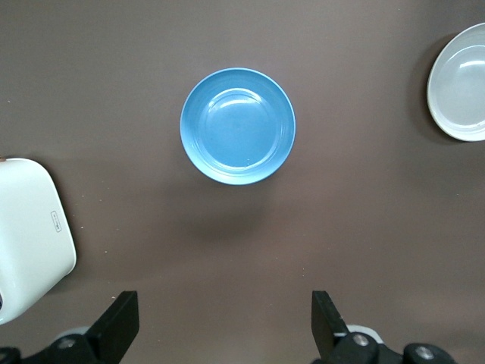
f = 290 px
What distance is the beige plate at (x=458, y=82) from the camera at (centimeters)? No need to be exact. 53 centimeters
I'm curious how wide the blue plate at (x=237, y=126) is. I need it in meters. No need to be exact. 0.20 meters
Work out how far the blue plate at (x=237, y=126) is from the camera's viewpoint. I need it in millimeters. 524 millimeters
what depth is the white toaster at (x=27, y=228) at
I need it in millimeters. 439 millimeters
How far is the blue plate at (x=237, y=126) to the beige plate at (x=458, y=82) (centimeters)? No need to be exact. 41 centimeters
